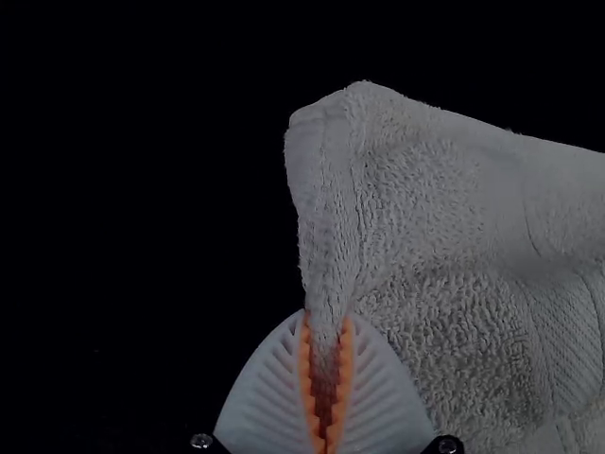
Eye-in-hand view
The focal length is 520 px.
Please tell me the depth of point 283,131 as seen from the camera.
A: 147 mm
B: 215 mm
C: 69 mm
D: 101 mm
B
